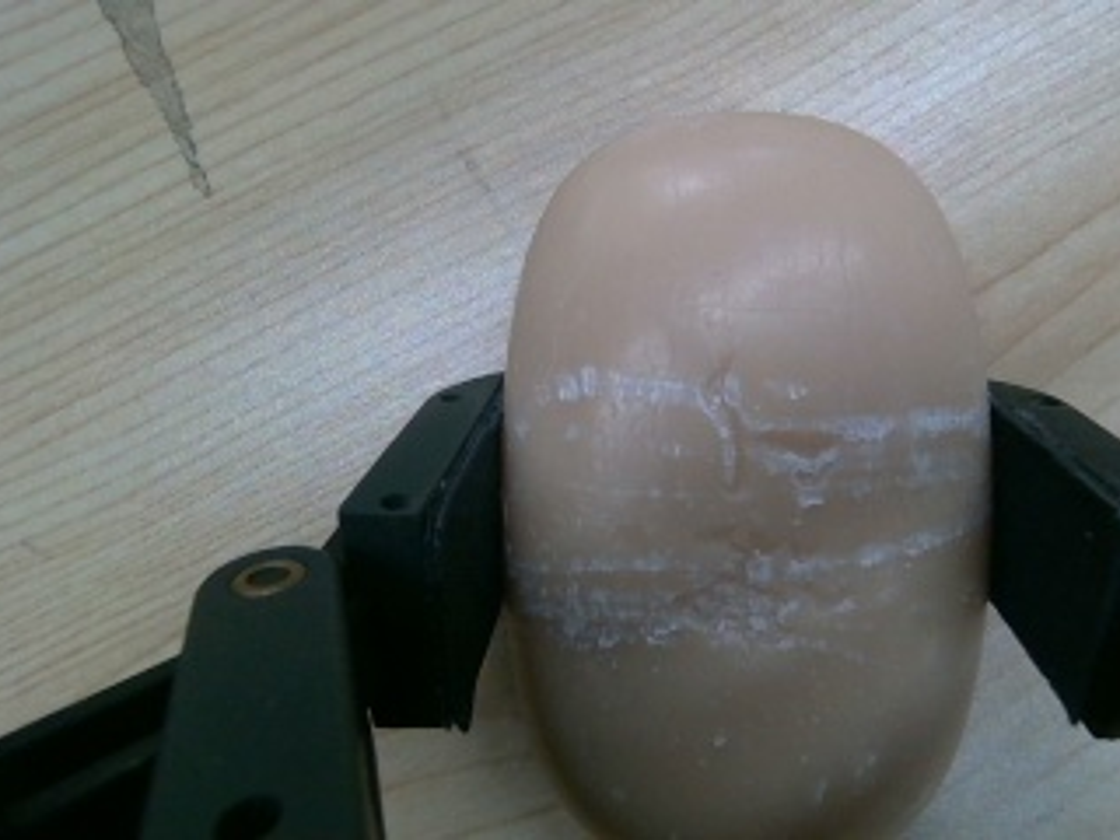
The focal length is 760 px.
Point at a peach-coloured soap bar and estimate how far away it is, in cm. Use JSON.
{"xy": [747, 432], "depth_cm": 6.9}
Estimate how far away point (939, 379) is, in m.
0.076
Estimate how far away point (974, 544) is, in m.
0.079
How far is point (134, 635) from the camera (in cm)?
10.8
